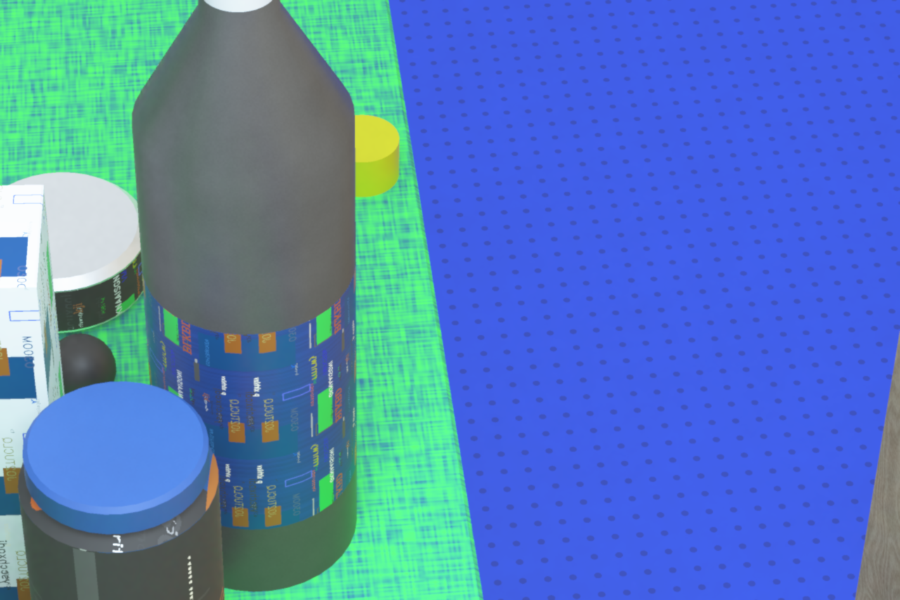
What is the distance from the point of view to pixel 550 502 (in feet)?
8.623

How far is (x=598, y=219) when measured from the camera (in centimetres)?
290.6

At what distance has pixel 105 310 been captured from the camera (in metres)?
1.414

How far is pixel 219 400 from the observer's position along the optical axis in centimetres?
122.4

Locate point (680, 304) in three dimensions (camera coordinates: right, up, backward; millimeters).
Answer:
(218, -4, -2819)

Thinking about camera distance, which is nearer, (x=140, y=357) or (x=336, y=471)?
(x=336, y=471)

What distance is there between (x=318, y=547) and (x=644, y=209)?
5.420ft

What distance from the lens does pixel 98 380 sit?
4.481 feet

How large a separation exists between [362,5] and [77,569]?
53.9 cm

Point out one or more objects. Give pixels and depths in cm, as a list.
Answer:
- jar [121,498]: 113.4 cm

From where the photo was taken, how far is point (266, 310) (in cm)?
118.9

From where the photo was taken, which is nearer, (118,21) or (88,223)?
(88,223)

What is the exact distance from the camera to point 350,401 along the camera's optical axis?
126.5 cm

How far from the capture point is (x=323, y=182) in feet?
3.807

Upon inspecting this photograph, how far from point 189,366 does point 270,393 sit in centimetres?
3.5

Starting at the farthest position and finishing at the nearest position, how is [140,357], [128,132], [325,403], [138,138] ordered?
[128,132]
[140,357]
[325,403]
[138,138]

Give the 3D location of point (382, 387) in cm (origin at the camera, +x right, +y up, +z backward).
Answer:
(-3.1, -4.1, -139.6)

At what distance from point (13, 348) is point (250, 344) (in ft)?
0.313
